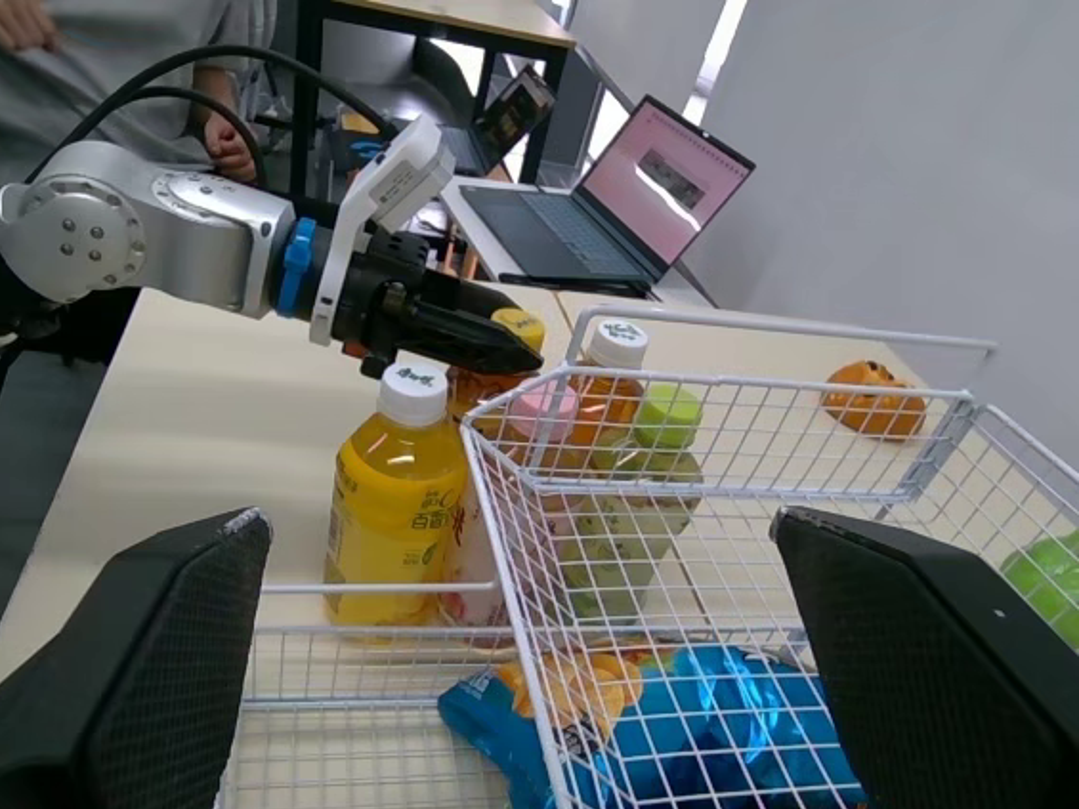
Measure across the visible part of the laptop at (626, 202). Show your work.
True size: about 32.3 cm
Opposite edges: (516, 258), (733, 150)
Size in pixels = sqrt((733 - 516)^2 + (258 - 150)^2) = 242 px
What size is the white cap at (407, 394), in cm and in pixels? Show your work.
True size: about 2.7 cm
Opposite edges: (381, 392), (445, 397)
Size in pixels = sqrt((445 - 381)^2 + (397 - 392)^2) = 64 px
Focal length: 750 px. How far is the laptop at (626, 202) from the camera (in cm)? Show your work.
Depth = focal length * true size / size in pixels = 750 * 32.3 / 242 = 100.1 cm
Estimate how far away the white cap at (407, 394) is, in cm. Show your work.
Depth = focal length * true size / size in pixels = 750 * 2.7 / 64 = 31.6 cm
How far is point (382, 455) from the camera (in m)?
0.32
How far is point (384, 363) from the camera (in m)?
0.36
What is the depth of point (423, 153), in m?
0.31
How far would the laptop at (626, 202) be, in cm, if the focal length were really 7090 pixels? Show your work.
Depth = focal length * true size / size in pixels = 7090 * 32.3 / 242 = 946.3 cm
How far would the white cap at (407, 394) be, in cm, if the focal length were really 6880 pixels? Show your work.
Depth = focal length * true size / size in pixels = 6880 * 2.7 / 64 = 290.2 cm
